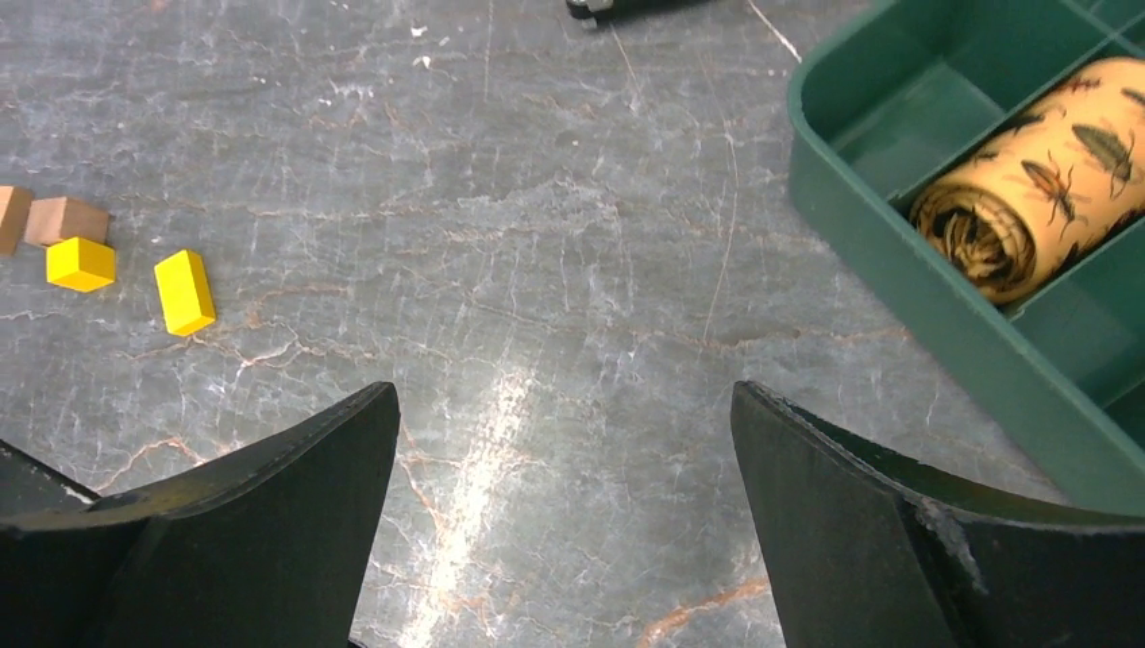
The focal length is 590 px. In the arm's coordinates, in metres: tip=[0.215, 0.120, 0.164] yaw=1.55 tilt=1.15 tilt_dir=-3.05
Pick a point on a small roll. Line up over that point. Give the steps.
Small roll: pixel (1043, 195)
Spot straight below the gripper: (635, 432)
Offset right in the picture: about 0.154 m
Offset up in the picture: about 0.074 m
Picture right, in the arm's axes = (cos(yaw), sin(yaw)) = (cos(1.55), sin(1.55)) = (0.021, 1.000)
Picture up, in the arm's axes = (-sin(yaw), cos(yaw)) = (-1.000, 0.021)
Move = offset right * picture right + offset up * picture up = 0.154 * (0.021, 1.000) + 0.074 * (-1.000, 0.021) = (-0.071, 0.156) m
Goal = tip + move = (0.215, 0.120) + (-0.071, 0.156) = (0.144, 0.276) m
Length of the move = sqrt((-0.071)^2 + 0.156^2) = 0.171 m
Lined up before moving (within 0.02 m)? 0.171 >= 0.02, so no
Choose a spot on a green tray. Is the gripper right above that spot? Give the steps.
Green tray: pixel (903, 91)
Spot straight below the gripper: (635, 432)
Offset right in the picture: about 0.143 m
Offset up in the picture: about 0.170 m
Picture right, in the arm's axes = (cos(yaw), sin(yaw)) = (cos(1.55), sin(1.55)) = (0.021, 1.000)
Picture up, in the arm's axes = (-sin(yaw), cos(yaw)) = (-1.000, 0.021)
Move = offset right * picture right + offset up * picture up = 0.143 * (0.021, 1.000) + 0.170 * (-1.000, 0.021) = (-0.167, 0.147) m
Goal = tip + move = (0.215, 0.120) + (-0.167, 0.147) = (0.048, 0.267) m
Length of the move = sqrt((-0.167)^2 + 0.147^2) = 0.222 m
Lined up (within 0.02 m)? 0.222 >= 0.02, so no
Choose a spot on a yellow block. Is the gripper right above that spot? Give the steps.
Yellow block: pixel (180, 273)
Spot straight below the gripper: (635, 432)
Offset right in the picture: about -0.284 m
Offset up in the picture: about 0.101 m
Picture right, in the arm's axes = (cos(yaw), sin(yaw)) = (cos(1.55), sin(1.55)) = (0.021, 1.000)
Picture up, in the arm's axes = (-sin(yaw), cos(yaw)) = (-1.000, 0.021)
Move = offset right * picture right + offset up * picture up = -0.284 * (0.021, 1.000) + 0.101 * (-1.000, 0.021) = (-0.107, -0.282) m
Goal = tip + move = (0.215, 0.120) + (-0.107, -0.282) = (0.108, -0.162) m
Length of the move = sqrt((-0.107)^2 + (-0.282)^2) = 0.302 m
Lined up (within 0.02 m)? 0.302 >= 0.02, so no
